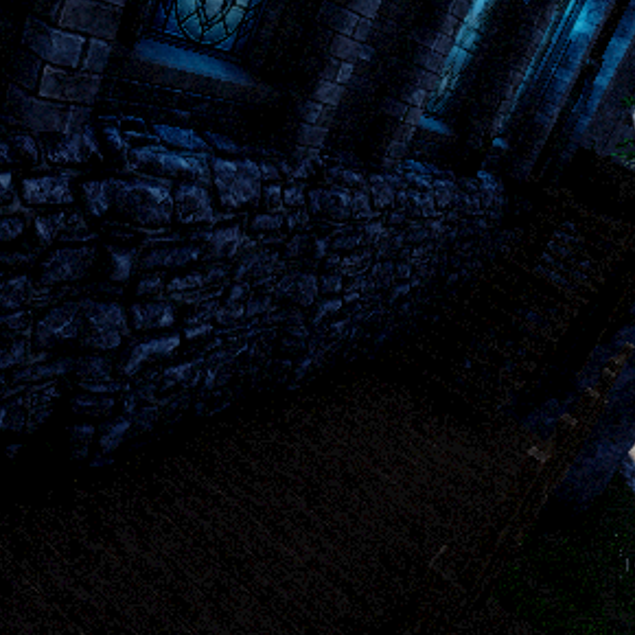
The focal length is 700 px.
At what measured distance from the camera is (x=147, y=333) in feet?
21.7

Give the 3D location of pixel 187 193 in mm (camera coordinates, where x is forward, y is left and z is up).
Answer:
(6194, 1111, 1097)

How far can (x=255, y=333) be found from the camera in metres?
8.23

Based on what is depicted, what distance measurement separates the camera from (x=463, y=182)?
11.7 meters

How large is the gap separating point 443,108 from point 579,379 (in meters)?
8.98

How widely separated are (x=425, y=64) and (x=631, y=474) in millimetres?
19107

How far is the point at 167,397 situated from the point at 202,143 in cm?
251

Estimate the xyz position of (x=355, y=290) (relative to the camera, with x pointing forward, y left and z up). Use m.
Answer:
(9.73, -0.55, 0.41)

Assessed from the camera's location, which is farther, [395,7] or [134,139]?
[395,7]

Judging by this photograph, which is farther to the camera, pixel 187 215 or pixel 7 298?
pixel 187 215

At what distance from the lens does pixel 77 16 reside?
4.63 metres

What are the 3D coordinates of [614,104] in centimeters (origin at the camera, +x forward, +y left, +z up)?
(1849, -839, 606)

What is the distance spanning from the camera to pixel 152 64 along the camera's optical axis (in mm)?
5635

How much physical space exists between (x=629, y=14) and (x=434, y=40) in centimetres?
937

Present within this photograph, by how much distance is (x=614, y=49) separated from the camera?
49.7 ft

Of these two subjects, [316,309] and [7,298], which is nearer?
[7,298]

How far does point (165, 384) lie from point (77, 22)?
3.54 metres

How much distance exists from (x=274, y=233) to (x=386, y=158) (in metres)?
2.20

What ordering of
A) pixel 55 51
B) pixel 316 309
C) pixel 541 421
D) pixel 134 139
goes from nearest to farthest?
1. pixel 55 51
2. pixel 134 139
3. pixel 316 309
4. pixel 541 421

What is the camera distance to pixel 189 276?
6.68m

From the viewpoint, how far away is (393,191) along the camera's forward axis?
9.32m

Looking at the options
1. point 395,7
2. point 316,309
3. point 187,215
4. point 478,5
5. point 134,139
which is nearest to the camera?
point 134,139

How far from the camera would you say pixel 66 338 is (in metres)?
5.98
